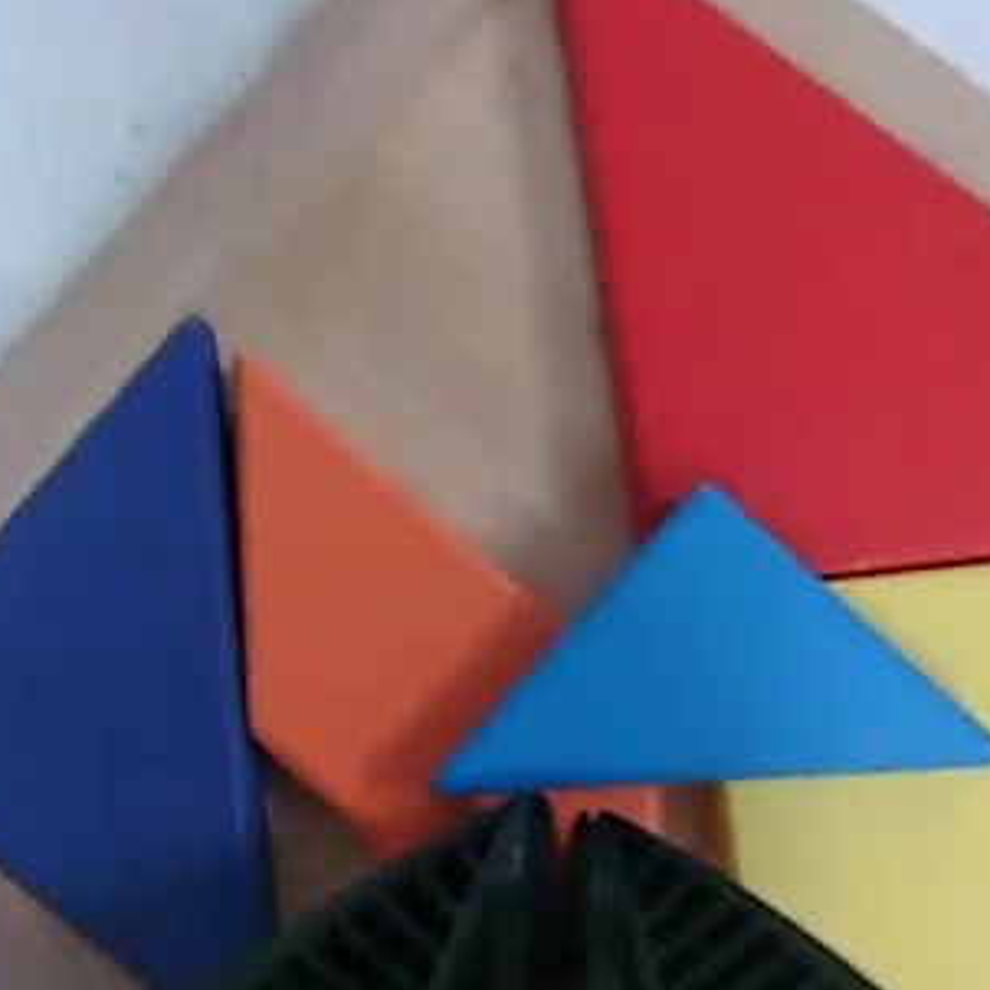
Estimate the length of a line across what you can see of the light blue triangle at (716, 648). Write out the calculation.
True span ≈ 2.6 cm
Edge pixels: (708, 489), (723, 781)
Span in the image = sqrt((723 - 708)^2 + (781 - 489)^2) = 292 px
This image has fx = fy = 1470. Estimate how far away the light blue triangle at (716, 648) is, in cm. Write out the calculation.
Depth = focal length * true span / span in the image = 1470 * 2.6 / 292 = 13.1 cm
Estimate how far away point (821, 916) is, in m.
0.130
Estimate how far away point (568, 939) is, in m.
0.123
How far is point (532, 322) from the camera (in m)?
0.142
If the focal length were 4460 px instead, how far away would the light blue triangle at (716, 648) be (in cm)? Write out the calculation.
Depth = focal length * true span / span in the image = 4460 * 2.6 / 292 = 39.7 cm
